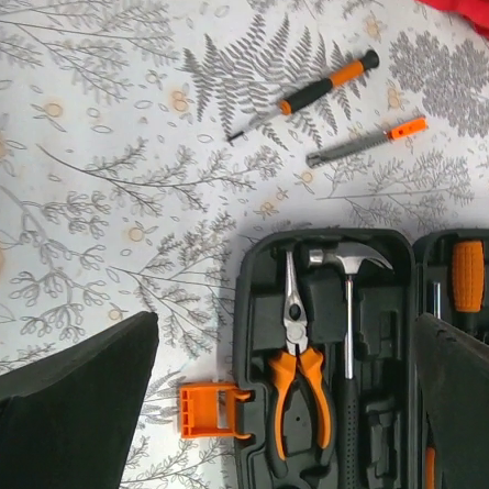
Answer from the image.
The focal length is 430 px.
For the fingertips to be even with the hammer, the arm must advance 13.3 centimeters.
From the hand's current position, the hammer is to the right.
To be in line with the black tool case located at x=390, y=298, the fingertips should slide 8.1 centimeters to the right.
For alignment with the orange grip handle located at x=311, y=358, the direction of travel is right.
Counting only the direction the gripper points, the orange grip handle located at x=311, y=358 is ahead of the jaw tips by 6.7 centimeters.
In the pointing direction, the distance still to close between the jaws and the black tool case is 11.7 centimeters.
